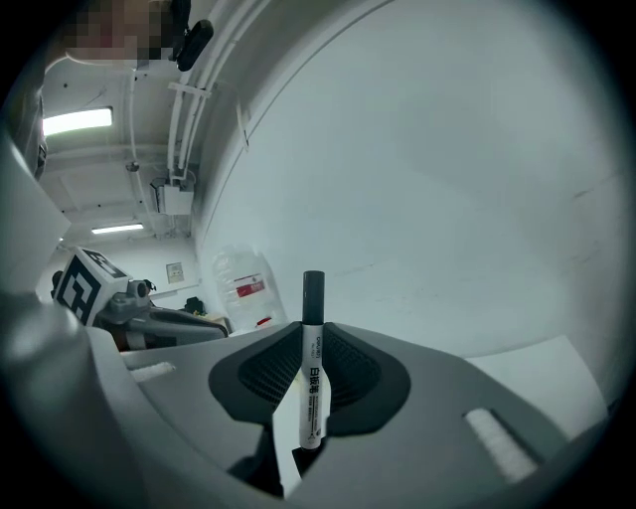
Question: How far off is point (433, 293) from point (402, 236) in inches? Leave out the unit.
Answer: 7

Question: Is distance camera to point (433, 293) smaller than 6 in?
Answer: No.

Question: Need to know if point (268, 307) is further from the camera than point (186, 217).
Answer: No.

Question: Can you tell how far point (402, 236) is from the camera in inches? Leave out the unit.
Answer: 15

